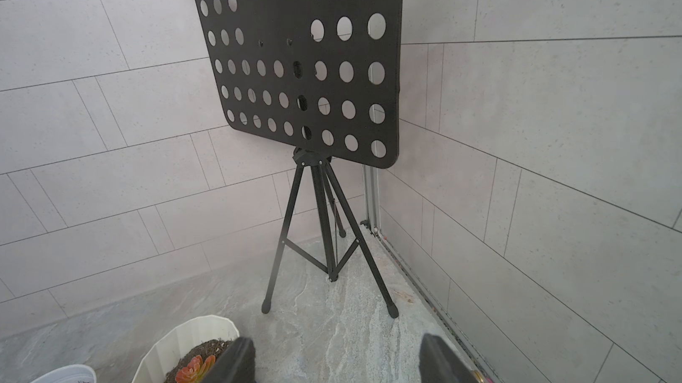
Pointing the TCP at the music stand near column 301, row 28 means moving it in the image up.
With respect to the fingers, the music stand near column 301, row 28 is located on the left.
